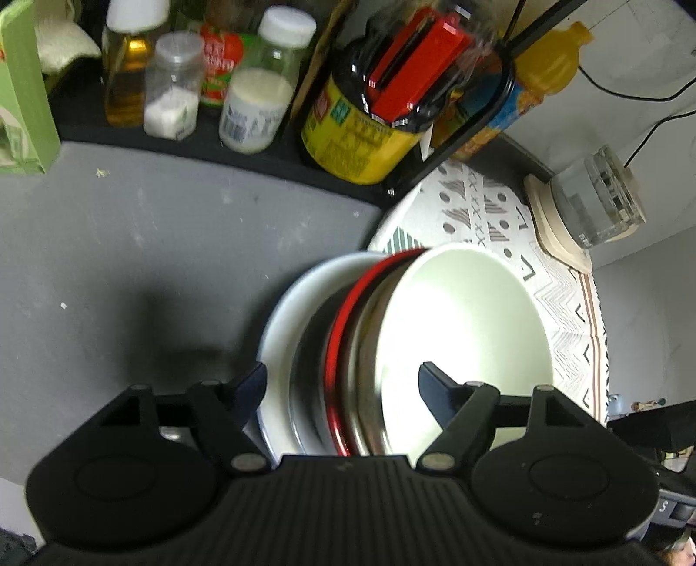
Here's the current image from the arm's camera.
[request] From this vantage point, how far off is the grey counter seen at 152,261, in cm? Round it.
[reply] Roughly 22 centimetres.
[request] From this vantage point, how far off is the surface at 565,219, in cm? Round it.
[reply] Roughly 44 centimetres.
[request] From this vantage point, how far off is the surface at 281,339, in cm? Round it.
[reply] Roughly 20 centimetres.
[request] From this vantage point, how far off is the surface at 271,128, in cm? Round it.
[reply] Roughly 25 centimetres.
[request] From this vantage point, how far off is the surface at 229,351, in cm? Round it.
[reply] Roughly 22 centimetres.
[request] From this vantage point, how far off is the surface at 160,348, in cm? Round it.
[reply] Roughly 20 centimetres.
